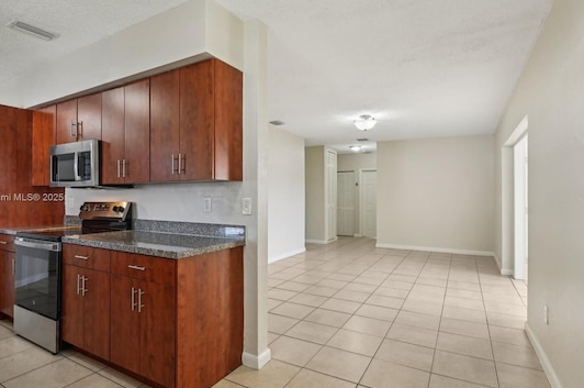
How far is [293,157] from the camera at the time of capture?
6999mm

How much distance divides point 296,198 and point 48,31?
513cm

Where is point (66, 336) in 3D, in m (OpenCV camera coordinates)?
(-1.76, 1.12, 2.49)

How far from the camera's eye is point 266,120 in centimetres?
256

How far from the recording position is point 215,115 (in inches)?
90.4

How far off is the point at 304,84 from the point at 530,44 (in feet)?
6.93

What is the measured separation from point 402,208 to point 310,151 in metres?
2.64

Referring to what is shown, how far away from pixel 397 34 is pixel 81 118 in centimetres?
291

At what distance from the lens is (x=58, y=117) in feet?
10.7

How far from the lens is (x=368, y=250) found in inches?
301

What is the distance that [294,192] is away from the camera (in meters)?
7.00

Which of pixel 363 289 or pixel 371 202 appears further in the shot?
pixel 371 202

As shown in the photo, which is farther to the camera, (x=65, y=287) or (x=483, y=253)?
(x=483, y=253)

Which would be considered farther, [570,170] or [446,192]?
[446,192]

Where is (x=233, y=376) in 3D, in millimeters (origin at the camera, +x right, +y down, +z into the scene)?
(-415, 1280, 2293)

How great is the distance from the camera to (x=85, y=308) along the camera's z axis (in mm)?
2377

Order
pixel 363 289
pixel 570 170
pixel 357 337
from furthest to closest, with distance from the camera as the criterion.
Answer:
pixel 363 289 > pixel 357 337 > pixel 570 170

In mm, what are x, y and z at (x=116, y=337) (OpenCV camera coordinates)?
(-1202, 986, 2200)

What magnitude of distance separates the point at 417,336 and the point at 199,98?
2.74m

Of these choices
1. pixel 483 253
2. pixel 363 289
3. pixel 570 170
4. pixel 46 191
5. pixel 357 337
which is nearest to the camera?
pixel 570 170

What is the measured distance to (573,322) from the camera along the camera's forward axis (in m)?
1.91

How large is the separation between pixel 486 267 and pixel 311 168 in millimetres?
4335

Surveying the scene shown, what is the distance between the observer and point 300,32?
107 inches
